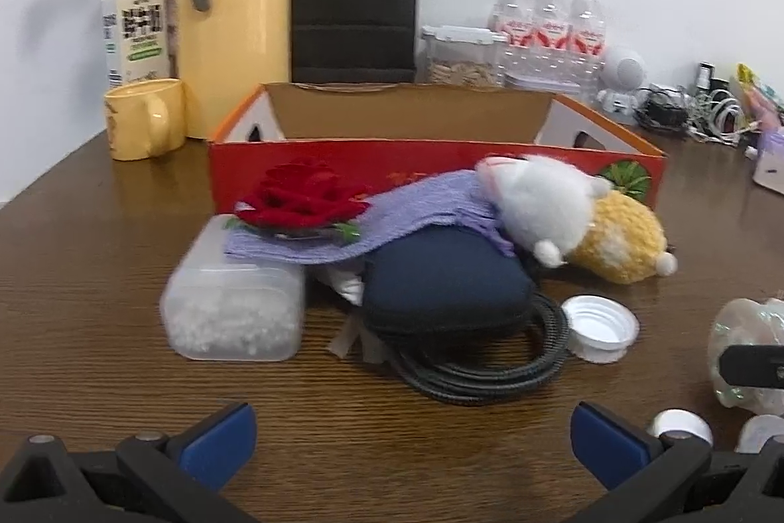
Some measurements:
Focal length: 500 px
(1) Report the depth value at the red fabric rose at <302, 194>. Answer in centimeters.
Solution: It's roughly 22.0cm from the lens.
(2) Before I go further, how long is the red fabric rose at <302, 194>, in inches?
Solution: I'd say 2.2in.
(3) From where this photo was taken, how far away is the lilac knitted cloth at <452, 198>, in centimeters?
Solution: Estimated at 24.8cm.
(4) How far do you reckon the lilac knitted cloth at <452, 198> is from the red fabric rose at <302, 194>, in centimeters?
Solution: It's about 7.6cm.
